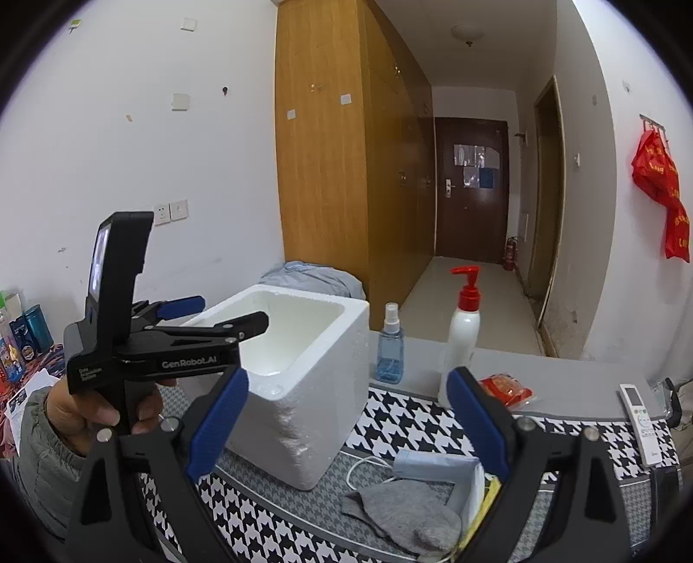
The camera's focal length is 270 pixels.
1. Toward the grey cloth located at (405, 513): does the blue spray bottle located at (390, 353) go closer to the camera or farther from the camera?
closer
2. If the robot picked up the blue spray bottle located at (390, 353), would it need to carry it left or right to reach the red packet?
right
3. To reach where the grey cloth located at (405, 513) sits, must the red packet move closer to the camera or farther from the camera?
closer
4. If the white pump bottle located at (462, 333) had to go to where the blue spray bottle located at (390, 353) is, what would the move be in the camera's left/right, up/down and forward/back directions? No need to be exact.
left: 74mm; down: 41mm; forward: 91mm
